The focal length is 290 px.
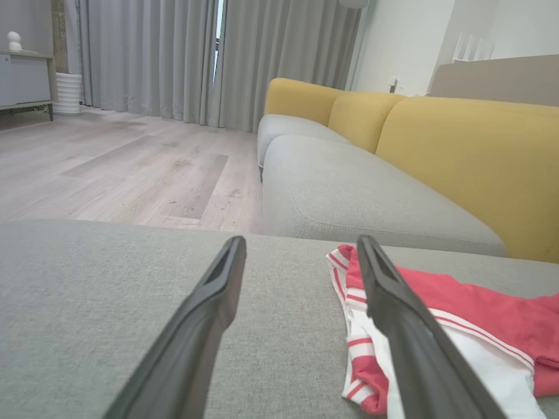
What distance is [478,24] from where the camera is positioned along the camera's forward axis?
1.562 meters

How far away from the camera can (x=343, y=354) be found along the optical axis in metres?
0.212

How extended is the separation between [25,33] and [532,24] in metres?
3.491

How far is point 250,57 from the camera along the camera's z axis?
10.814 feet

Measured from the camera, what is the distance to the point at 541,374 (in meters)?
0.203

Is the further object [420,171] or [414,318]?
[420,171]

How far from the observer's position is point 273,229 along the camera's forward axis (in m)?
0.716

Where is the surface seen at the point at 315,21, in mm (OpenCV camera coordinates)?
(400, -2090, 3191)

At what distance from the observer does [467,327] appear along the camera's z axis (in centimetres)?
22.0

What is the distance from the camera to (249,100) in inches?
136.52

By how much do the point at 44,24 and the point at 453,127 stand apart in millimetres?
3252

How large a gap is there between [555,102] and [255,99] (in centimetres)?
298.8

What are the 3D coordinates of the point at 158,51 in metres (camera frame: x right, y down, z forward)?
(-1.313, -1.725, 3.222)

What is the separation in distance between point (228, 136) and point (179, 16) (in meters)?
1.384

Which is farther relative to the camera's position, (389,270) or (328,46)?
(328,46)

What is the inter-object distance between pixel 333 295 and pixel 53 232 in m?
0.330

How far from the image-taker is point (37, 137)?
6.395 feet

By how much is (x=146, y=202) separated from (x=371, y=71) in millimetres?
2366

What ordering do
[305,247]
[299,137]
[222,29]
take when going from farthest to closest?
[222,29]
[299,137]
[305,247]

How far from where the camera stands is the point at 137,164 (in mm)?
1764

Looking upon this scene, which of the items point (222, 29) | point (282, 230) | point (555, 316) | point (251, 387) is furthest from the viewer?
point (222, 29)

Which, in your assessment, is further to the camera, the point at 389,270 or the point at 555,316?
the point at 555,316

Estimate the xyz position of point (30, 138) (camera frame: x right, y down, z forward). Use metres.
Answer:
(-1.584, -0.451, 1.877)
